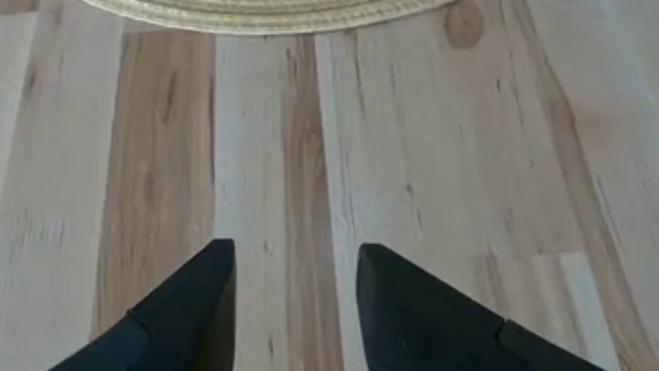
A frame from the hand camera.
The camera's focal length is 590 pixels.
Estimate depth: the spot at x=292, y=73. Tell me briefly. Somewhere near 25.4 centimeters.
Is the spot at x=206, y=137 nearer the camera than the spot at x=91, y=355, or is it the reverse? Answer in a sentence. The spot at x=91, y=355 is the nearer one.
Range to the spot at x=121, y=11? Answer in a sentence. Its depth is about 26.9 centimeters.
Is the spot at x=268, y=188 nearer than 30 centimeters to the camera or not? Reply YES or NO. YES
From where this photo was taken, how far away is the spot at x=583, y=135? Answer in a sentence. It's about 24.2 centimeters away.
